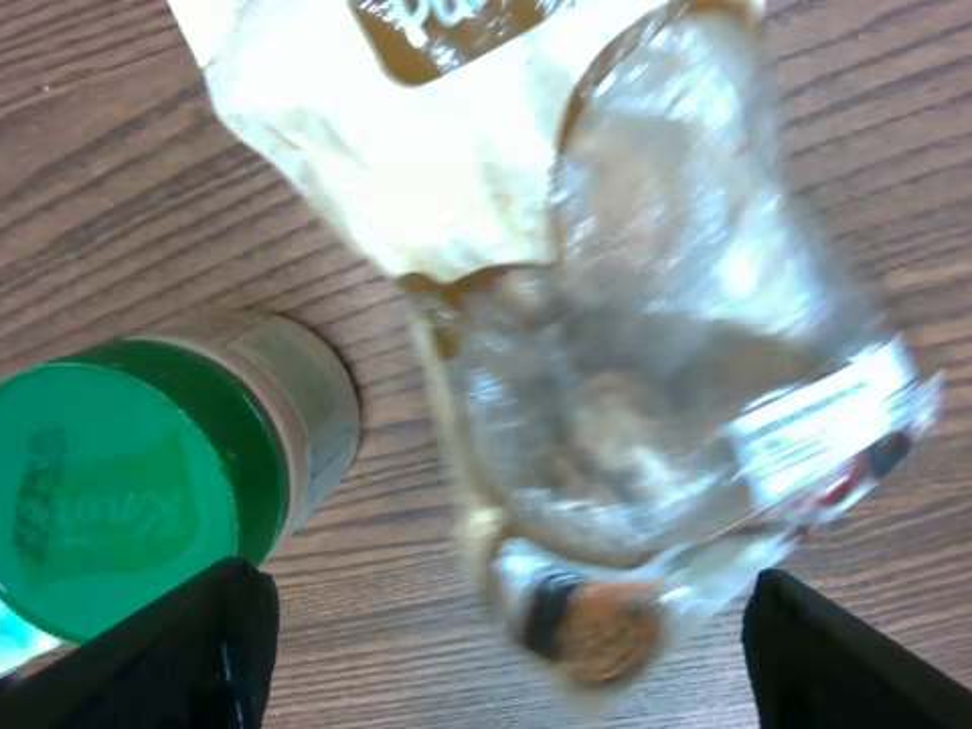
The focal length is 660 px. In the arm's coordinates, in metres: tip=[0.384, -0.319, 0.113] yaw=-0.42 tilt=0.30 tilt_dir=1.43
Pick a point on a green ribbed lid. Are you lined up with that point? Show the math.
Green ribbed lid: at (96, 497)
Going straight down, the gripper lands at: (532, 411)
Gap right in the image ≈ -0.089 m
Gap up in the image ≈ -0.002 m
Image right, in the arm's axes = (cos(yaw), sin(yaw)) = (cos(-0.42), sin(-0.42)) = (0.913, -0.408)
Image up, in the arm's axes = (-sin(yaw), cos(yaw)) = (0.408, 0.913)
Move = gap right × image right + gap up × image up = -0.089 × (0.913, -0.408) + (-0.002) × (0.408, 0.913) = (-0.082, 0.034) m
Goal = tip + move = (0.384, -0.319) + (-0.082, 0.034) = (0.302, -0.285) m
Length of the move = √((-0.082)² + 0.034²) = 0.089 m
Lined up (within 0.02 m)? 0.089 ≥ 0.02, so no
